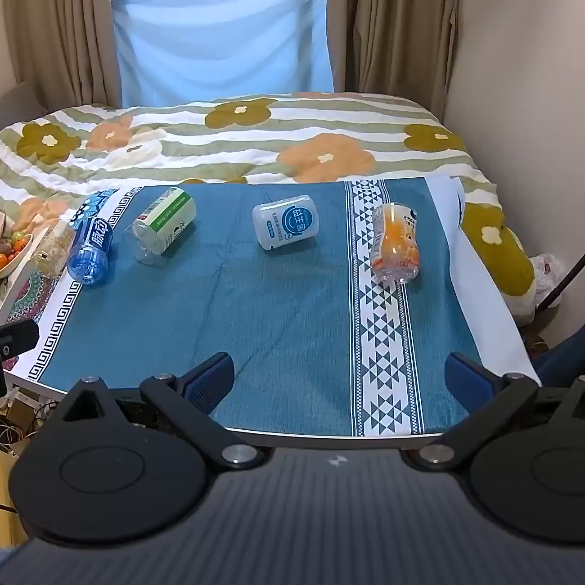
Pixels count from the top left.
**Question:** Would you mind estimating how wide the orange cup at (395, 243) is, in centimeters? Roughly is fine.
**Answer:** approximately 5 centimeters

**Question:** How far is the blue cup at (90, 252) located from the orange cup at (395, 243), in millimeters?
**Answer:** approximately 414 millimeters

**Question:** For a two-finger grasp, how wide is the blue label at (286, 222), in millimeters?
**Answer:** approximately 38 millimeters

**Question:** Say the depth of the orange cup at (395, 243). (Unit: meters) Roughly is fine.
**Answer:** approximately 0.38 meters

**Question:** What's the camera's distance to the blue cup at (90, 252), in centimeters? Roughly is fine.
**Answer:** approximately 38 centimeters

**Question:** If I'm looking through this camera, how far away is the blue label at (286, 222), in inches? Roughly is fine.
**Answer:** approximately 16 inches

